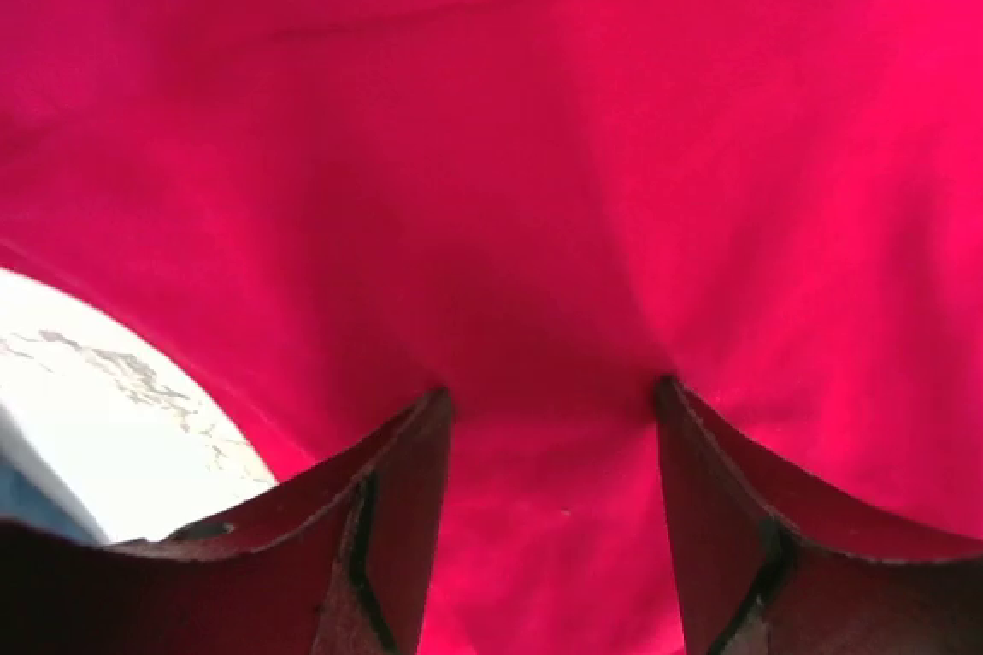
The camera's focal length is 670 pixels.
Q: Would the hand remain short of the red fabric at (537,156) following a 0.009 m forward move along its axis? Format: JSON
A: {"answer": true}
